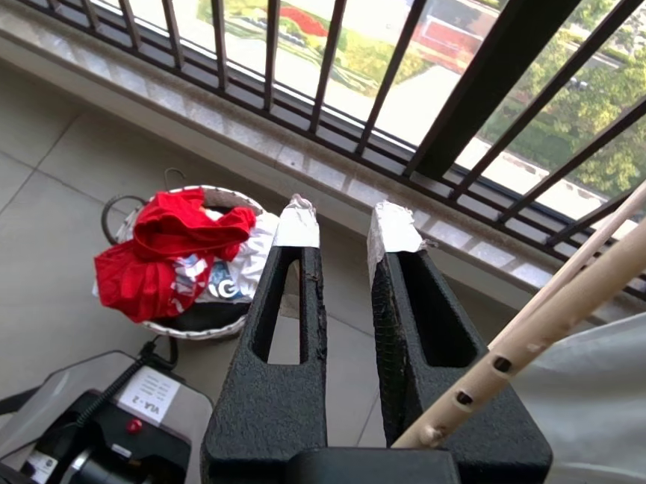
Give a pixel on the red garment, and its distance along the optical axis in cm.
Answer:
(163, 259), 102.0 cm

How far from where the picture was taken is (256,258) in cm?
106.6

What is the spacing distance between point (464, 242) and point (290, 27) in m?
0.653

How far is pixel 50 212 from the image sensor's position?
1.415 metres

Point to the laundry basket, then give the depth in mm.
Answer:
(189, 329), 1048 mm

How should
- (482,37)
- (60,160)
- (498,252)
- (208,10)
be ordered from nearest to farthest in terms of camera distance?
(482,37) → (208,10) → (498,252) → (60,160)

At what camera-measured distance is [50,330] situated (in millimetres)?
1312

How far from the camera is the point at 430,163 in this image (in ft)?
3.867

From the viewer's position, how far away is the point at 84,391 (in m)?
1.046

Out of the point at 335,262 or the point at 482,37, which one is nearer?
the point at 482,37

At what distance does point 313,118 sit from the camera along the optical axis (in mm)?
1178

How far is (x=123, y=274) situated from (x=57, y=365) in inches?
19.13

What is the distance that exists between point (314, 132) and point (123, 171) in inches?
25.72

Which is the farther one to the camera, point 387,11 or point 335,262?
point 335,262

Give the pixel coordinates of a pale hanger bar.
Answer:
(607, 286)

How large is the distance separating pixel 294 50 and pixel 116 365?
31.19 inches

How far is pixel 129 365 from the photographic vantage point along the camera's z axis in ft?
3.495

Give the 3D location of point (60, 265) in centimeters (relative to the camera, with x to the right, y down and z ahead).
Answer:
(-75.7, 6.8, 137.0)

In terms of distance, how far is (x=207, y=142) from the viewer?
1.334 metres

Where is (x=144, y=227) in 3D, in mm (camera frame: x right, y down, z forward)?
(-378, -32, 1015)
